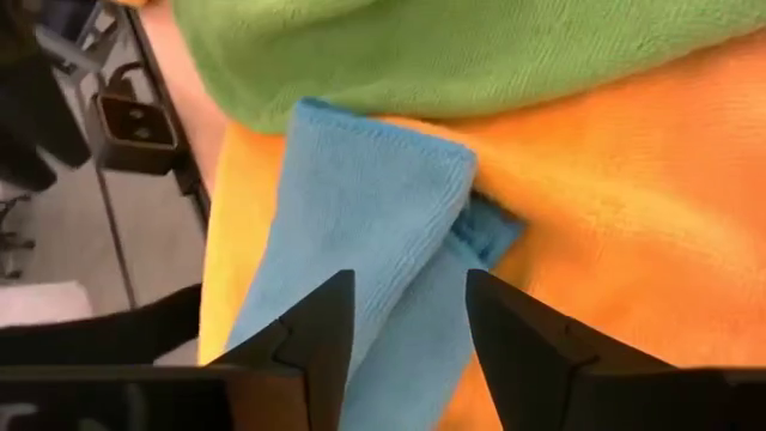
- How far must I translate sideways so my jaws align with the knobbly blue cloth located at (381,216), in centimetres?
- Left by 1.0 cm.
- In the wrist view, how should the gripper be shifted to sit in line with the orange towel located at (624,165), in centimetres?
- Right by 6.9 cm / up by 2.7 cm.
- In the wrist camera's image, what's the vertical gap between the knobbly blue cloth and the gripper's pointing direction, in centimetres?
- Up by 0.7 cm.
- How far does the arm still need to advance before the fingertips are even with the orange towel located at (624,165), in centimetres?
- ~2.8 cm.
